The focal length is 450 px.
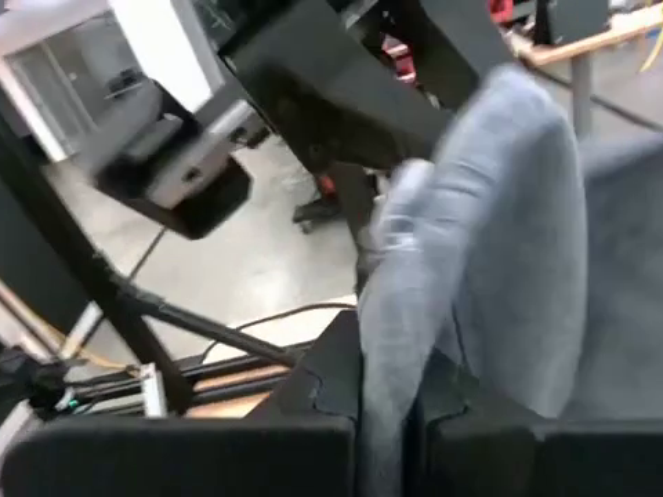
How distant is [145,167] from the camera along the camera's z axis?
14.0 cm

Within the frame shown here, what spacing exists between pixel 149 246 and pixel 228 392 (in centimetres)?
305.8

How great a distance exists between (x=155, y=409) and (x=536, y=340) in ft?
2.163

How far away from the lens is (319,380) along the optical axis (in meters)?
0.069

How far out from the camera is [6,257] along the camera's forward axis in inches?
95.13

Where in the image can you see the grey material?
(479, 249)

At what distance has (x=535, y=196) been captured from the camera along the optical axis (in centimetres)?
9.2

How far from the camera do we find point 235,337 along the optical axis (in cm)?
63.3

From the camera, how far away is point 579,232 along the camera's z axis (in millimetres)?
96

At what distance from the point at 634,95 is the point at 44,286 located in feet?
13.112

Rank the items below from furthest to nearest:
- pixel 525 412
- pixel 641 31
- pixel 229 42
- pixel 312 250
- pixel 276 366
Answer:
pixel 312 250 > pixel 641 31 > pixel 276 366 > pixel 229 42 > pixel 525 412

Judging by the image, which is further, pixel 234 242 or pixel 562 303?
pixel 234 242

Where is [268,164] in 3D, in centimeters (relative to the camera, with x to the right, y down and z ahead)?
(-59.8, -79.0, 421.2)

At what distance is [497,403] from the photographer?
6.3 cm

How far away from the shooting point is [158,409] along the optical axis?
647 millimetres

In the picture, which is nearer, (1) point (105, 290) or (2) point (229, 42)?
(2) point (229, 42)

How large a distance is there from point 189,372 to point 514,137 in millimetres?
758

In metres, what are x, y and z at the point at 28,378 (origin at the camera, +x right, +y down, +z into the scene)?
(-0.466, 0.201, 0.659)
